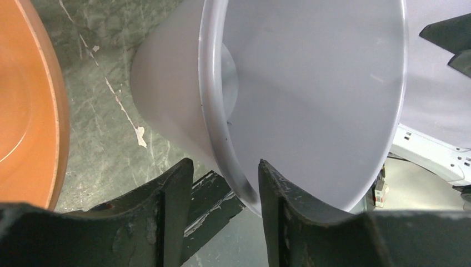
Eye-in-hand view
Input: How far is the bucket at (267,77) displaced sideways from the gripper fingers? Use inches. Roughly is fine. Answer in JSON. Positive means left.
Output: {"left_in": -2}
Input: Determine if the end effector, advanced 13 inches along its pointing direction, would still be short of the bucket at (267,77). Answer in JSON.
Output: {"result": false}
